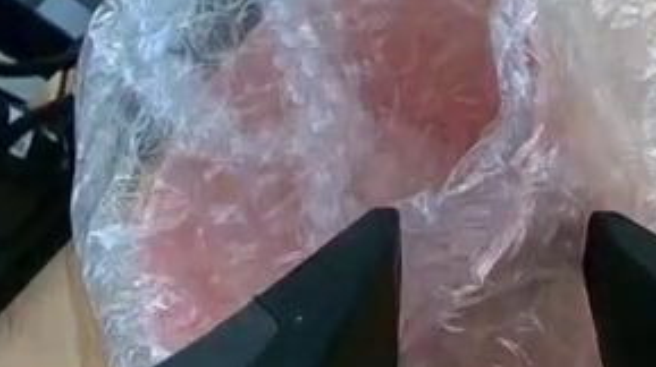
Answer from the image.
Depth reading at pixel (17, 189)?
Somewhere near 37.0 cm.

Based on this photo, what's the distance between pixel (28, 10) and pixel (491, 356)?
Looks like 117.7 cm.

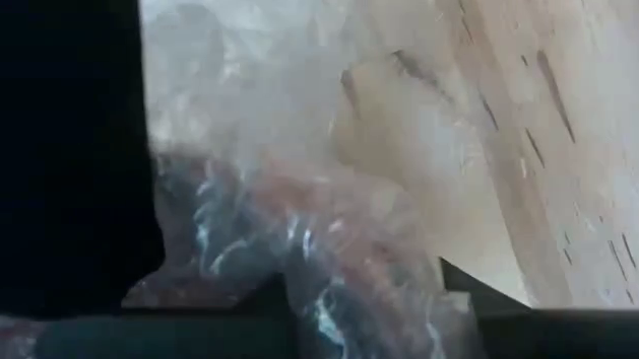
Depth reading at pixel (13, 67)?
Somewhere near 10.5 cm.

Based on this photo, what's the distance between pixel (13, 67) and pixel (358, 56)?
Looks like 11.1 cm.

